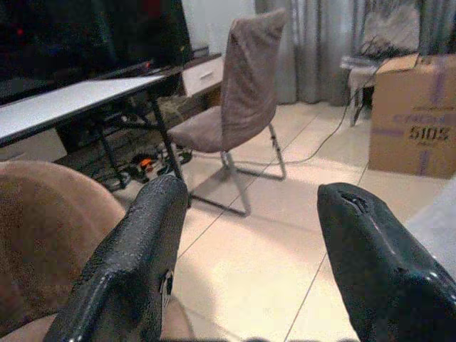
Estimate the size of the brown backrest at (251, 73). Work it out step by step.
True size: about 48.6 cm
Endpoints: (243, 142), (258, 16)
Size in pixels = sqrt((258 - 243)^2 + (142 - 16)^2) = 127 px
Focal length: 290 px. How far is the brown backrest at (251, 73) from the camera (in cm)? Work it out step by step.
Distance = focal length * true size / size in pixels = 290 * 48.6 / 127 = 111.0 cm
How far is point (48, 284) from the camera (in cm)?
58.9
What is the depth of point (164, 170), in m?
1.91
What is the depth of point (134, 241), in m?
0.06
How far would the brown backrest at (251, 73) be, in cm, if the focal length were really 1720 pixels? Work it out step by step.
Distance = focal length * true size / size in pixels = 1720 * 48.6 / 127 = 658.2 cm
